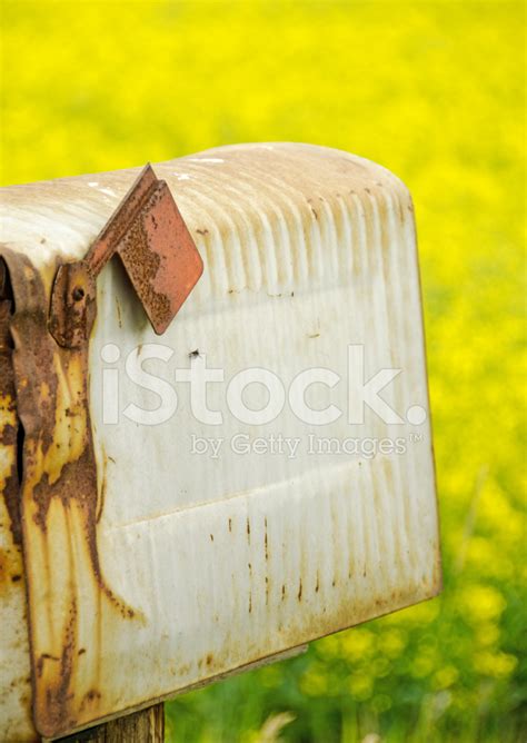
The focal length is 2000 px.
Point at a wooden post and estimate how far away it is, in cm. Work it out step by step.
Pixel: (126, 729)
Edge pixels: (57, 742), (163, 721)
Span in pixels = sqrt((163 - 57)^2 + (742 - 721)^2) = 108 px
True span: about 6.0 cm
Depth = focal length * true span / span in pixels = 2000 * 6.0 / 108 = 111.1 cm
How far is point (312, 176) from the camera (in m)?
1.097
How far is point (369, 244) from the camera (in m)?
1.087
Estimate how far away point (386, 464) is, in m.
1.095
